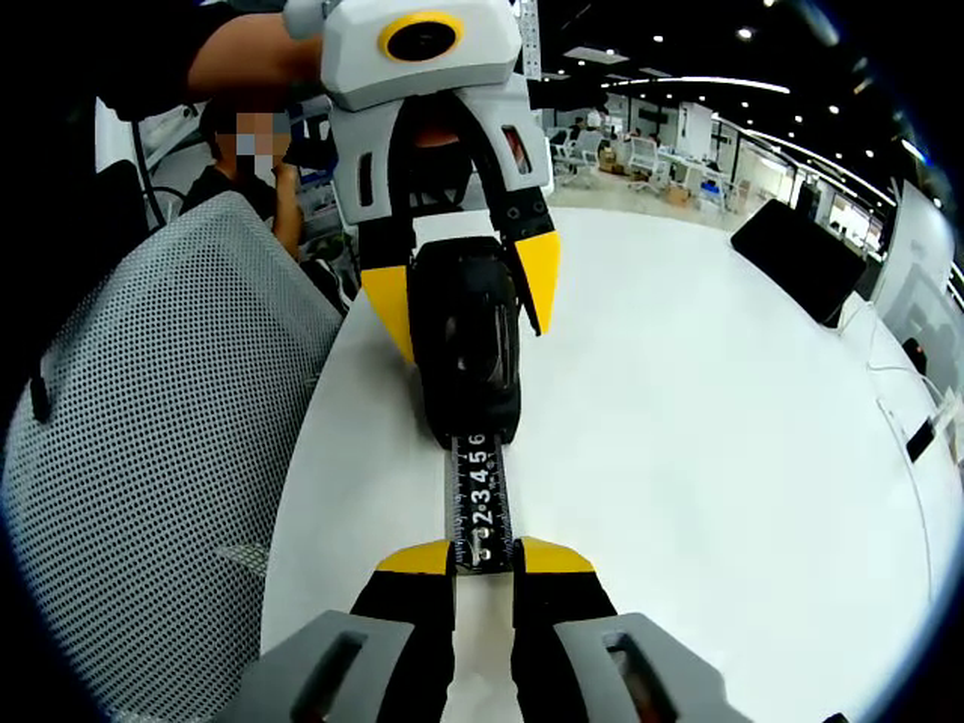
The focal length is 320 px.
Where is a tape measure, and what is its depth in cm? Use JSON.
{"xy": [479, 500], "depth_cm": 12.9}
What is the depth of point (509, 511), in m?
0.139
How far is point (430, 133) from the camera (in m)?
0.129
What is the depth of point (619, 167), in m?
3.036
